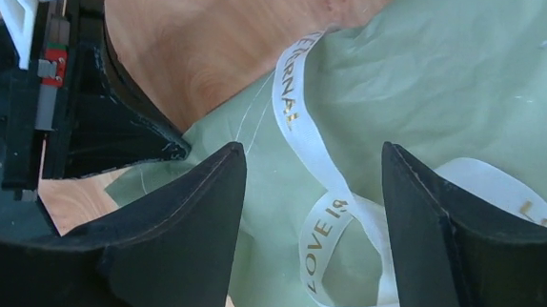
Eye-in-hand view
> Determine the left-right offset of the ribbon at pixel 289,102 from the fingertips.
Roughly 7mm to the left for the ribbon at pixel 289,102.
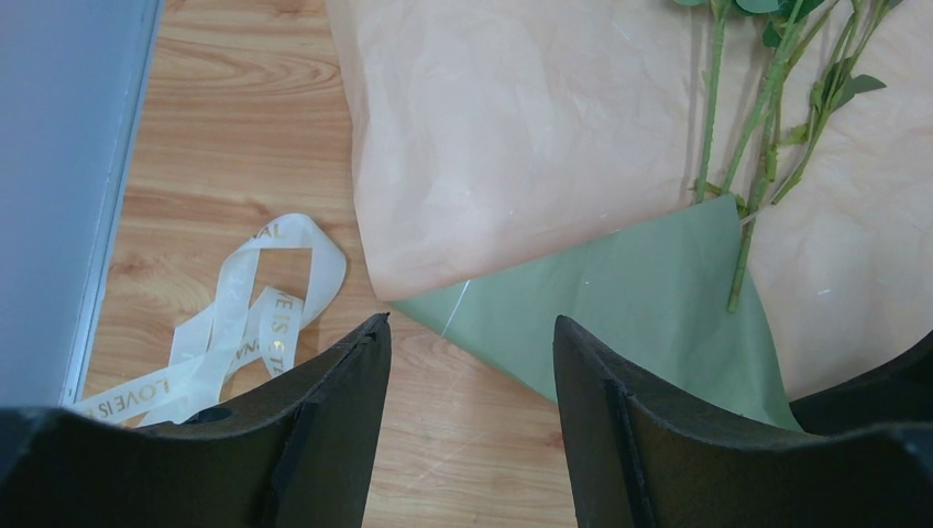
> Determine the left-right offset of the ribbon at pixel 260,308 from the fingertips.
Roughly 142mm to the left for the ribbon at pixel 260,308.
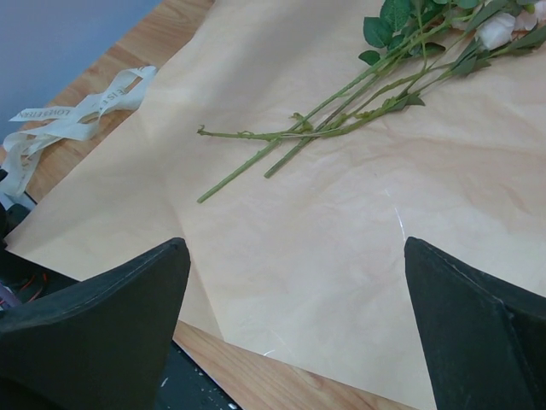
> Determine the left-right offset of the stems at pixel 314,127 from the fingertips.
Roughly 26mm to the right for the stems at pixel 314,127.
